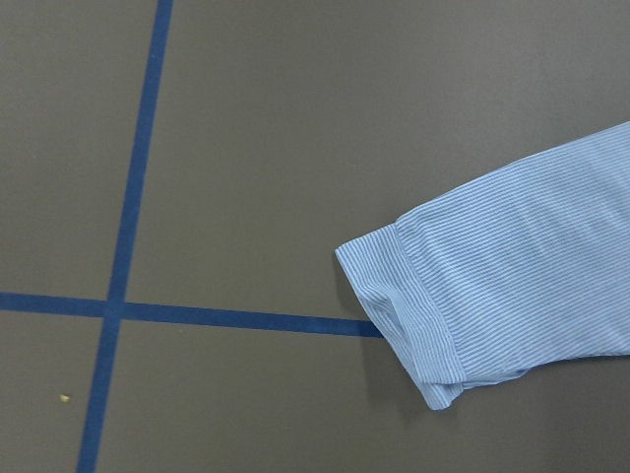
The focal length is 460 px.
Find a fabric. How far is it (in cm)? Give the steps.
Position in the image: (499, 280)
Edges: (479, 179), (543, 363)
Size in pixels = √((543 − 479)² + (363 − 179)²) = 195 px
Physical size ≈ 12.8 cm
Depth = focal length × physical size / size in pixels = 460 × 12.8 / 195 = 30.2 cm
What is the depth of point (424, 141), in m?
0.315
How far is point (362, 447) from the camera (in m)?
0.273
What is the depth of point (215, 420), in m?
0.263
